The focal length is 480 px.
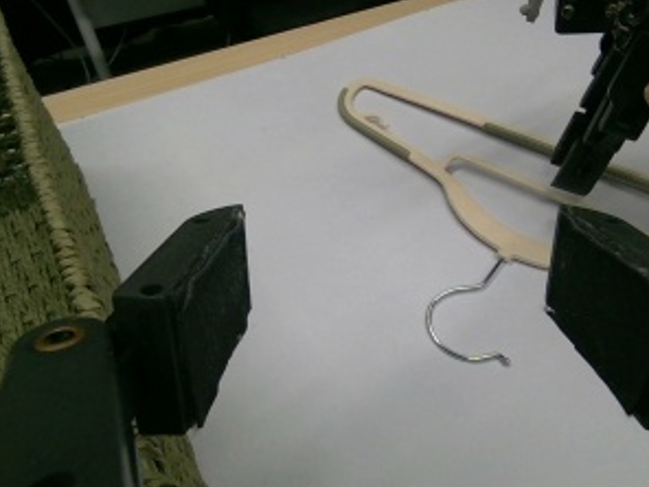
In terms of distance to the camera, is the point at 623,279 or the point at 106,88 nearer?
the point at 623,279

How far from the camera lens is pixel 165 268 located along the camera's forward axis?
0.081 metres

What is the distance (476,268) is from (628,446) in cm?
12.2

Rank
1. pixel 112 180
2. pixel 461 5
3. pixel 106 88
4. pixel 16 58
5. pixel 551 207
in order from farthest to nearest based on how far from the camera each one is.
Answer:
1. pixel 461 5
2. pixel 106 88
3. pixel 112 180
4. pixel 551 207
5. pixel 16 58

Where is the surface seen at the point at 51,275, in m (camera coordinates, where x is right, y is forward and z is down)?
(-0.162, 0.300, 0.019)

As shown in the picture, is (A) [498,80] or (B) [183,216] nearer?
(B) [183,216]

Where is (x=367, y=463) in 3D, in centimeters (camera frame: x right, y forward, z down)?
(2.0, 21.5, 10.0)

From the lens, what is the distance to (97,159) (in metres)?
0.387

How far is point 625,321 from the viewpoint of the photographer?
0.248ft

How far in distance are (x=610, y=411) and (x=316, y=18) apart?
1.083m

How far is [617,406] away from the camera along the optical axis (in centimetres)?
22.4

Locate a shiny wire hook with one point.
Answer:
(428, 319)

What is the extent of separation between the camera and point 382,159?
37.1 cm

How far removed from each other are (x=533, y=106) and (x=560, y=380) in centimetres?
27.7

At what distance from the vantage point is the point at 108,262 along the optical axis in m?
0.254

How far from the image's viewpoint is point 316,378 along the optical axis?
0.803ft

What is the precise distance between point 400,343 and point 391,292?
0.035 m

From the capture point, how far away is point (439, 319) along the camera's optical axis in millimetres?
266
